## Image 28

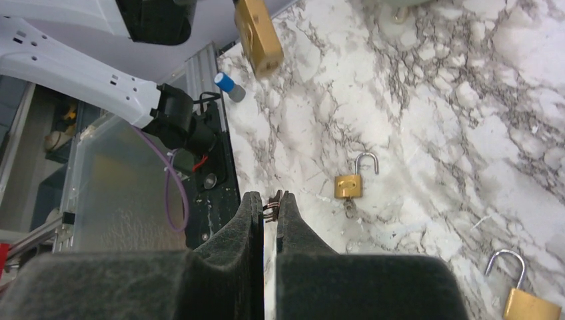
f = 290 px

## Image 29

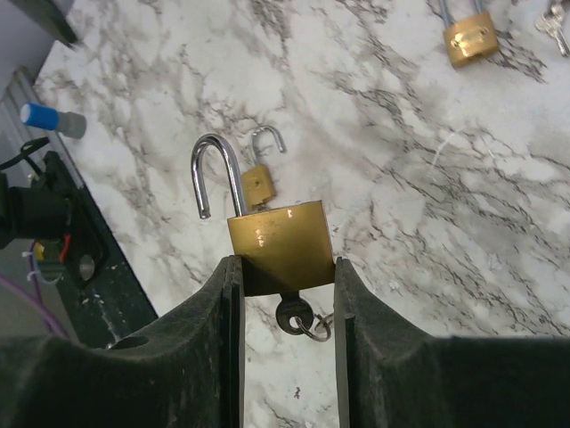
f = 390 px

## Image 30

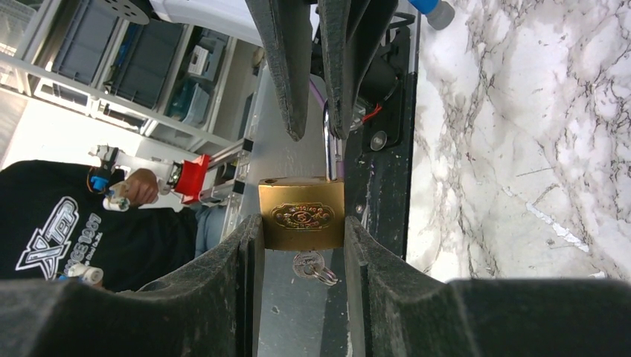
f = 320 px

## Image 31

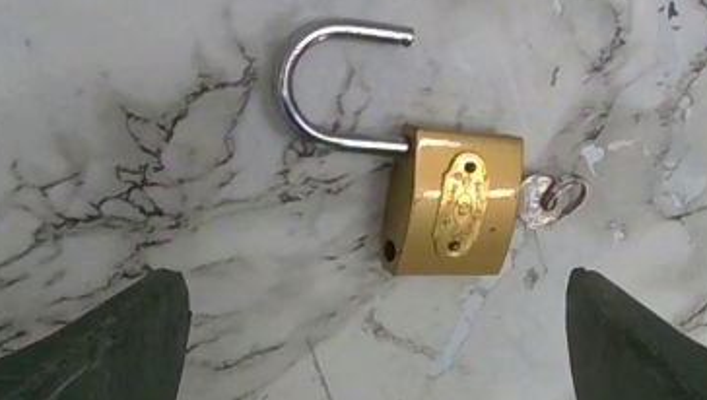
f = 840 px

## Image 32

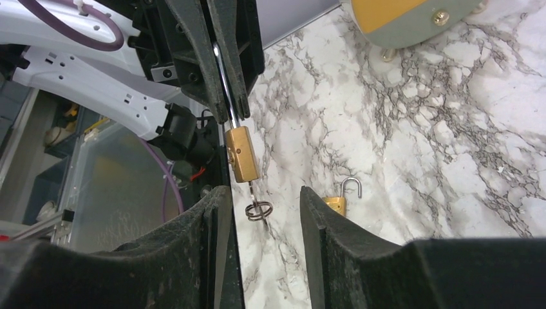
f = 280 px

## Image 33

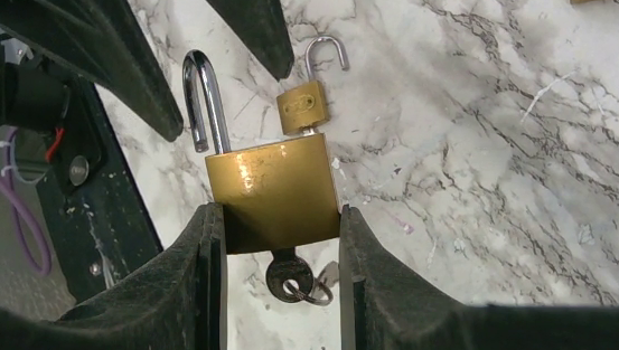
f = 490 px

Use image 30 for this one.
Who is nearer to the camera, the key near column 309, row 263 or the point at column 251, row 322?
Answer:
The point at column 251, row 322.
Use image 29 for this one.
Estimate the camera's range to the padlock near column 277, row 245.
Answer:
14.2 centimetres.
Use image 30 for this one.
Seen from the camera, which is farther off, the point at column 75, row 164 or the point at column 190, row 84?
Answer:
The point at column 190, row 84.
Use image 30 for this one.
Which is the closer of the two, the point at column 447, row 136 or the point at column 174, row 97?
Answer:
The point at column 447, row 136.
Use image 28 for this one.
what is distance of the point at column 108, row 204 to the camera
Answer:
68.9 centimetres.
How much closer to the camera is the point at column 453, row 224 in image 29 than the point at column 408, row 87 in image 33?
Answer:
7.2 centimetres.
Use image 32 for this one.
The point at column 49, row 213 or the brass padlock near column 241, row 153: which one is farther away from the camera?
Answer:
The point at column 49, row 213.
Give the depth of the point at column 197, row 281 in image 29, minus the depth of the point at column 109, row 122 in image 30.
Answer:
-168.7 centimetres.
